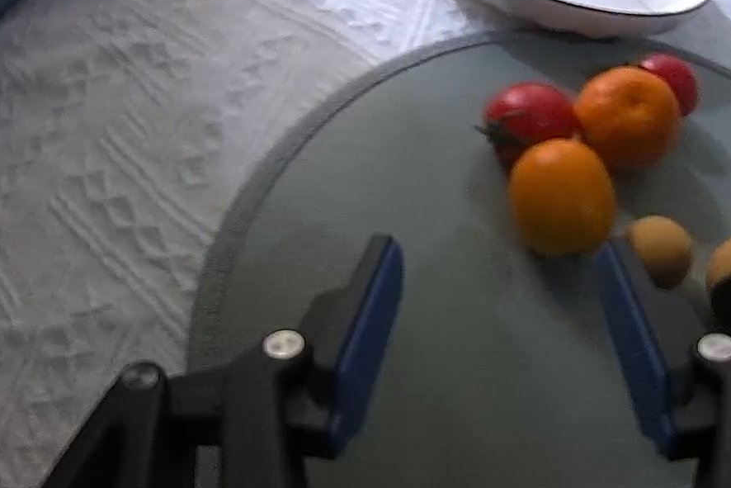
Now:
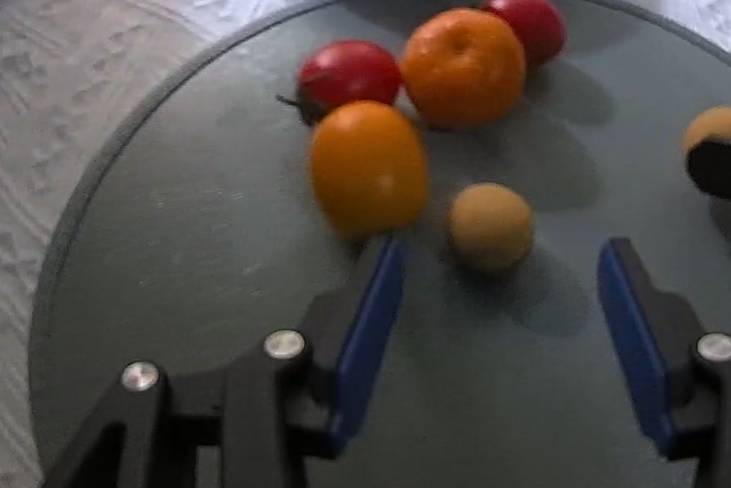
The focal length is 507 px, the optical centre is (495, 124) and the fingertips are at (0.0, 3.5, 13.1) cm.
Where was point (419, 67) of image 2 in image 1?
[599, 114]
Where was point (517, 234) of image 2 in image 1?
[682, 261]
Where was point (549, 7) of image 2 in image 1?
[689, 72]
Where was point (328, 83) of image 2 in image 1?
[525, 120]
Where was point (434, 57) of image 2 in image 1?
[613, 107]
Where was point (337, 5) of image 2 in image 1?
[494, 46]
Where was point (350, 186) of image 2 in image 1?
[555, 212]
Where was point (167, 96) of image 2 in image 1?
[338, 110]
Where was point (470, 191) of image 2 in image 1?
[643, 222]
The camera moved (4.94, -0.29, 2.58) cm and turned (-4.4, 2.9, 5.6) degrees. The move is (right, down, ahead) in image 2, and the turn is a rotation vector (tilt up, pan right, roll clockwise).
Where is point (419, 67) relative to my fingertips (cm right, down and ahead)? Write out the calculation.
Match in image 1: (599, 114)
Lens distortion: small
Without the rotation = (599, 114) rotated by (4.4, -2.9, -5.6) degrees = (570, 66)
Shift in x = 570 − 419 = 151 px
Pixels from centre = 570 − 495 = 75 px
Depth = (focal length × move right − pixels from centre × move ahead) / shift = (507 × 4.94 − 75 × 2.58) / 151 = (2504.58 − 193.5) / 151 = 2311.08 / 151 = 15.3 cm
Right of the camera = (x − centre x) × depth / focal length = (419 − 495) × 15.3 / 507 = -2.3 cm
Down from the camera = (y − centre y) × depth / focal length = (67 − 124) × 15.3 / 507 = -1.7 cm
From the fingertips = (right, down, depth) − fingertips = (-2.3, -1.7, 15.3) − (0.0, 3.5, 13.1) = (-2.3, -5.2, 2.2) cm
Would closing now pinch that exact spot? no
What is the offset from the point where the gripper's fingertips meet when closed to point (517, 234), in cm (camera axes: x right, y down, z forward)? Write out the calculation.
Match in image 1: (682, 261)
Lens distortion: too large to triangulate
Depth by eye ≈ 13.0 cm
Right of the camera = (x − centre x) × depth / focal length = (517 − 495) × 13.0 / 507 = 0.6 cm
Down from the camera = (y − centre y) × depth / focal length = (234 − 124) × 13.0 / 507 = 2.8 cm
From the fingertips = (right, down, depth) − fingertips = (0.6, 2.8, 13.0) − (0.0, 3.5, 13.1) = (0.6, -0.7, -0.1) cm
Would closing now pinch that exact spot? yes
